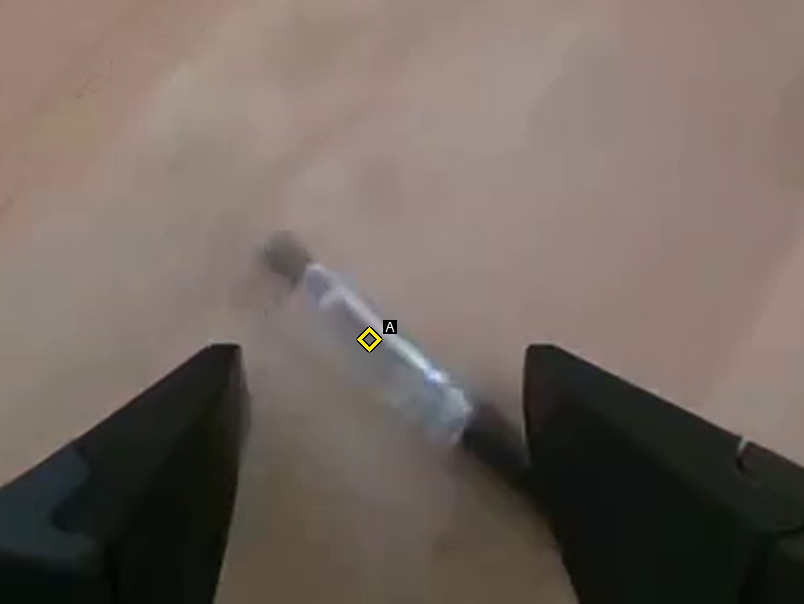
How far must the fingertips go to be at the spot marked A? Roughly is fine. 1 cm
